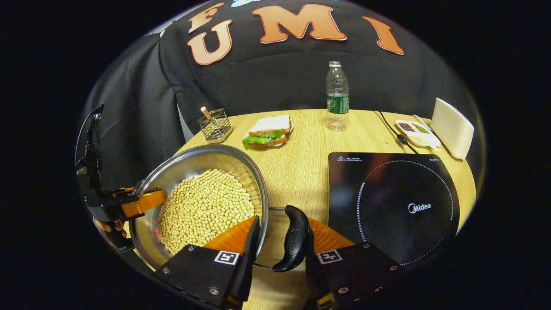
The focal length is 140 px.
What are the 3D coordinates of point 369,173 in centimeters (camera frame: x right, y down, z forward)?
(13.8, 2.5, 17.2)

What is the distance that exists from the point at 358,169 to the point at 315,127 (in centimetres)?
26.3

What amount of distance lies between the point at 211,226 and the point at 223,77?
27.87 inches

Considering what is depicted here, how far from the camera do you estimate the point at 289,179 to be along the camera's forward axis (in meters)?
0.27

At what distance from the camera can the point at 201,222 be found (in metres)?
0.17

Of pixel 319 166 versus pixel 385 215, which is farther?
pixel 319 166

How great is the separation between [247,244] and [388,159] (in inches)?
9.54

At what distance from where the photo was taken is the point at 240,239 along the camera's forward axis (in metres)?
0.09

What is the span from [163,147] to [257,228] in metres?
0.88

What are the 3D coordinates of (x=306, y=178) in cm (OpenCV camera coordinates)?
(5.6, 4.3, 26.3)

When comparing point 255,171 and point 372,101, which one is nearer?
point 255,171

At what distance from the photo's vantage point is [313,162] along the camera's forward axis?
293mm

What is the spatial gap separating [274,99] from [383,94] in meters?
0.53

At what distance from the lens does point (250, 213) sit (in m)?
0.18

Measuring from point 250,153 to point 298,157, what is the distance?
13.2 centimetres

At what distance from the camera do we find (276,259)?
148mm

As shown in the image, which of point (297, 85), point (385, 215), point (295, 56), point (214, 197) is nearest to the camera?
point (385, 215)

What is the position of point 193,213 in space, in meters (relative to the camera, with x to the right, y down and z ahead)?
(-0.140, 0.104, 0.184)

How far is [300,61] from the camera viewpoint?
1.419 ft

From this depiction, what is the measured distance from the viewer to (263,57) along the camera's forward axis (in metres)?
0.44

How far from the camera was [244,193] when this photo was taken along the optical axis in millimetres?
207

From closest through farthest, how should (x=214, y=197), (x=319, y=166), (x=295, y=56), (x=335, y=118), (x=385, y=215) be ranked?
(x=385, y=215) < (x=214, y=197) < (x=319, y=166) < (x=335, y=118) < (x=295, y=56)

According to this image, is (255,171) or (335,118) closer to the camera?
(255,171)
